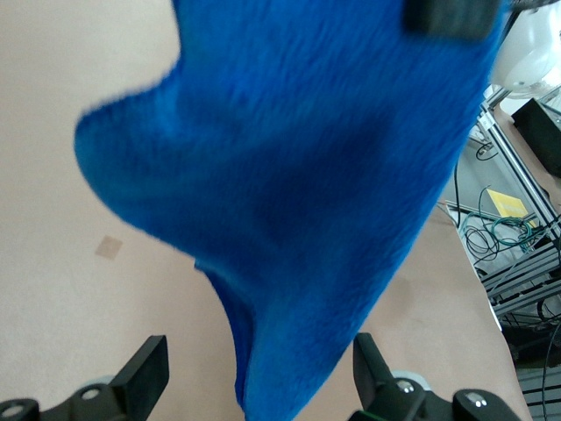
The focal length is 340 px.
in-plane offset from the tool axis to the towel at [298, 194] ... Right: 0.6in and up: 2.9in.
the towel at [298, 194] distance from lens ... 5.0in.
